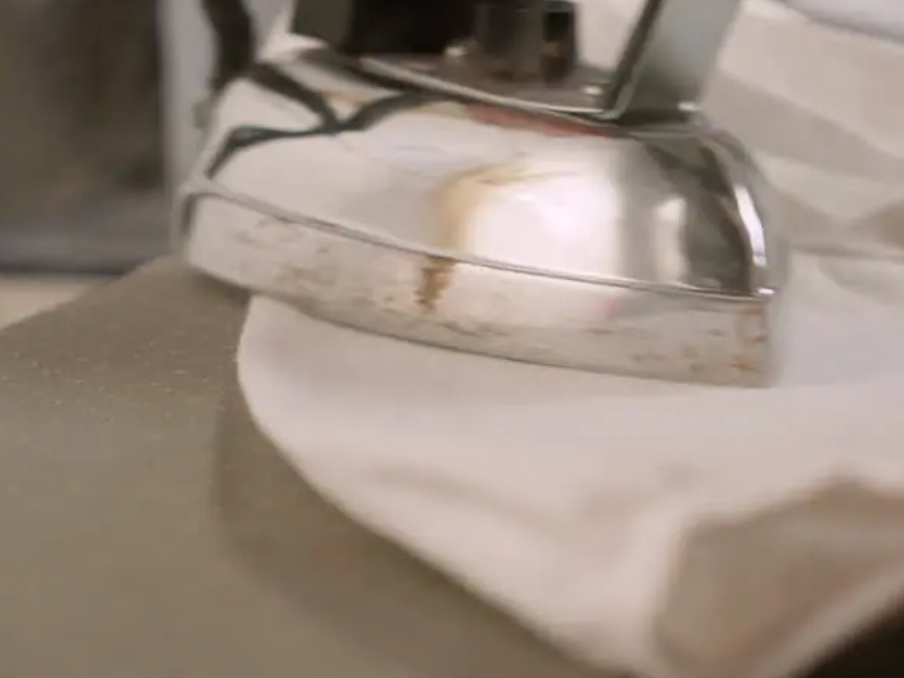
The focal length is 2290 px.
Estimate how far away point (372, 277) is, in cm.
74.4
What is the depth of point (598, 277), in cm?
70.7
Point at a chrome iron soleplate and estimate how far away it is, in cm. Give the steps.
Pixel: (488, 225)
Edge pixels: (201, 167), (776, 283)
Size in the image = sqrt((776 - 201)^2 + (283 - 167)^2) = 587 px
Physical size: about 19.0 cm
Depth = focal length * physical size / size in the image = 2290 * 19.0 / 587 = 74.1 cm
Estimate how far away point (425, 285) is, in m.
0.732
